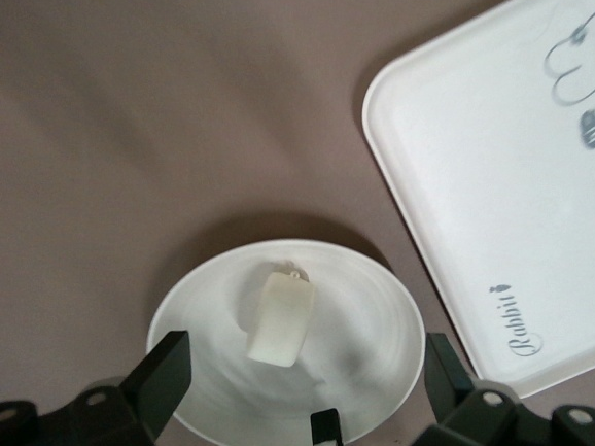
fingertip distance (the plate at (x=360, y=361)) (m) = 0.160
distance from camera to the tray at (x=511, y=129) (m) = 0.258
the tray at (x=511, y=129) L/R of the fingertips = right
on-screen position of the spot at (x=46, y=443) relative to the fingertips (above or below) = below
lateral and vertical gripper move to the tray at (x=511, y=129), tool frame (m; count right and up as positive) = [0.126, 0.103]
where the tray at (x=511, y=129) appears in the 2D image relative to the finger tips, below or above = above
